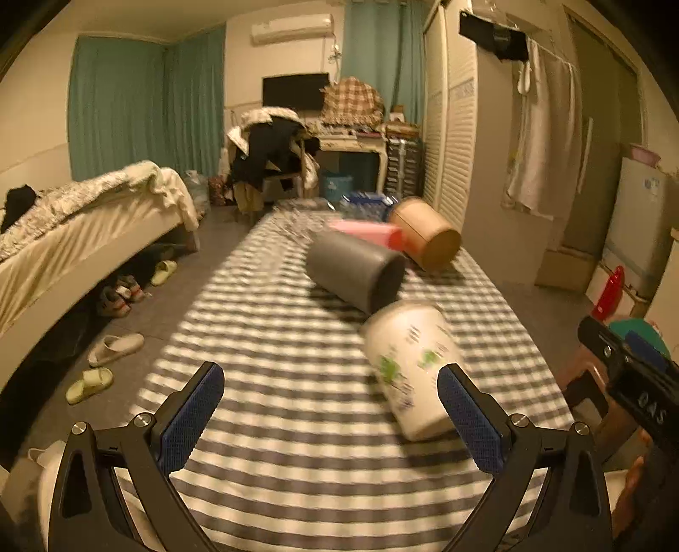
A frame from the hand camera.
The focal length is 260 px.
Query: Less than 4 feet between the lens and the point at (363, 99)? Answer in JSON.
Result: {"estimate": false}
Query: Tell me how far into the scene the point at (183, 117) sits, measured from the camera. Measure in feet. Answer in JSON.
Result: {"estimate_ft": 8.1}
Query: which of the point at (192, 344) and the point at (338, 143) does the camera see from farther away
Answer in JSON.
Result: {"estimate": "point at (338, 143)"}
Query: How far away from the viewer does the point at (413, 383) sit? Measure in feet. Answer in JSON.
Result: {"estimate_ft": 0.5}
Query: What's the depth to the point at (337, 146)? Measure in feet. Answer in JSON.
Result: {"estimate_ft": 6.8}
